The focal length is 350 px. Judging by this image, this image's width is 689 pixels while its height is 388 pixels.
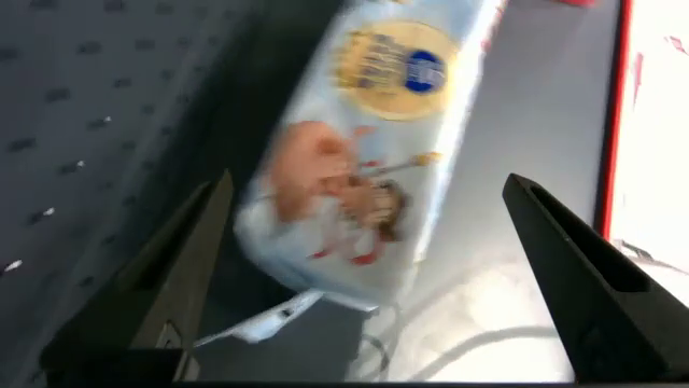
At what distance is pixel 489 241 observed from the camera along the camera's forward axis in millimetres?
236

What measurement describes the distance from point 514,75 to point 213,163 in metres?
0.242

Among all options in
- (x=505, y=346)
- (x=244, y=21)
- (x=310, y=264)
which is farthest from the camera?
(x=244, y=21)

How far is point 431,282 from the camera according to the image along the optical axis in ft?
0.756

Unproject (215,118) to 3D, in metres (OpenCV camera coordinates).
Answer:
(-0.101, -0.066, 0.279)

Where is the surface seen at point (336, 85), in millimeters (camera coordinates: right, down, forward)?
(-4, -55, 169)

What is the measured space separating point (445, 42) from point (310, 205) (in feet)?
0.333

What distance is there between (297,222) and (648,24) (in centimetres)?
33.5

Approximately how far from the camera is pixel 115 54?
0.578 ft

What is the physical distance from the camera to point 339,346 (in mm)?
221

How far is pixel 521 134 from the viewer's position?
260 millimetres

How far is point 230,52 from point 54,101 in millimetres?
141

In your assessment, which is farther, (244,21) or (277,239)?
(244,21)

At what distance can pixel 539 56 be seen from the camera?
0.281 metres

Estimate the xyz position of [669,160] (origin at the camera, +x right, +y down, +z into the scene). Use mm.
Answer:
(232, -30, 254)

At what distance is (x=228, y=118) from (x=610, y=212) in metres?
0.283

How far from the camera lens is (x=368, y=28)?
17.7cm

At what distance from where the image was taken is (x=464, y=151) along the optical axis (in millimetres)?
258

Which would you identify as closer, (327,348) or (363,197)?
(363,197)

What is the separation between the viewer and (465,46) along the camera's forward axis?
0.555 feet

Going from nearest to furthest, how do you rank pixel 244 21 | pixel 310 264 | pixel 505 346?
pixel 310 264 < pixel 505 346 < pixel 244 21

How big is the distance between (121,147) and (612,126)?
0.326m

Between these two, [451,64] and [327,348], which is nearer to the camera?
[451,64]
